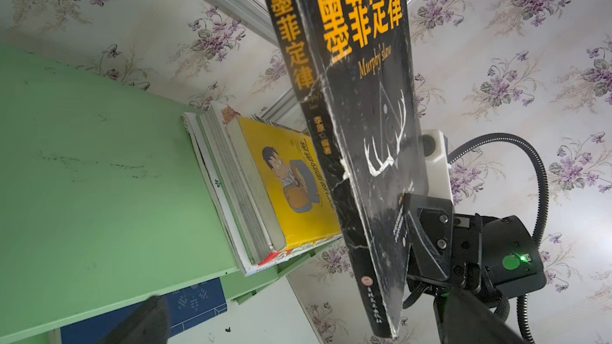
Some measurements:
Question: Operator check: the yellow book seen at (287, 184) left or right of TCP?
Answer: That's left.

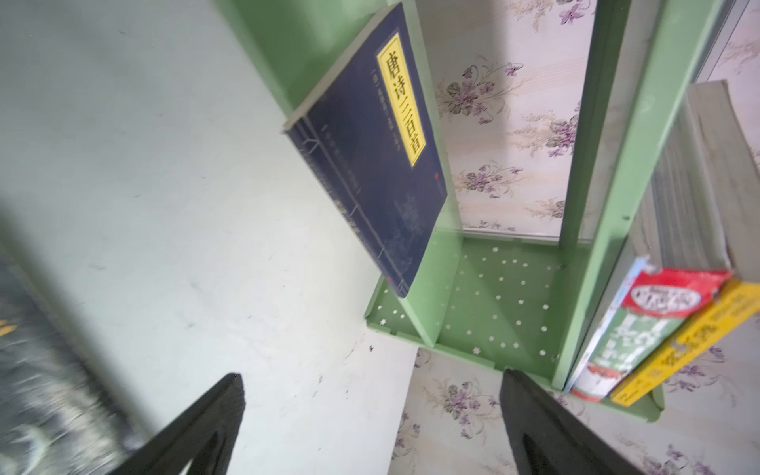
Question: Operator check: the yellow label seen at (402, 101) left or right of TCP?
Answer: That's right.

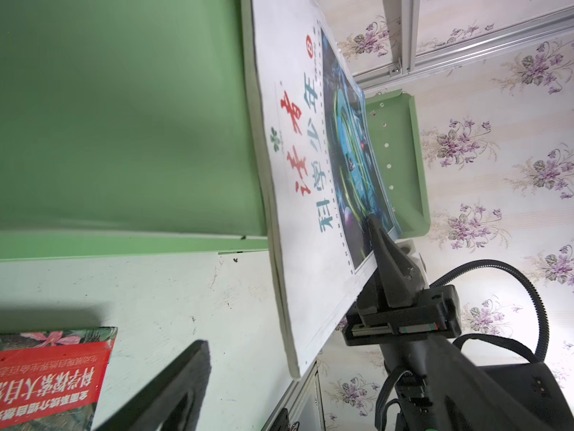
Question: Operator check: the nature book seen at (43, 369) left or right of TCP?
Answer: That's left.

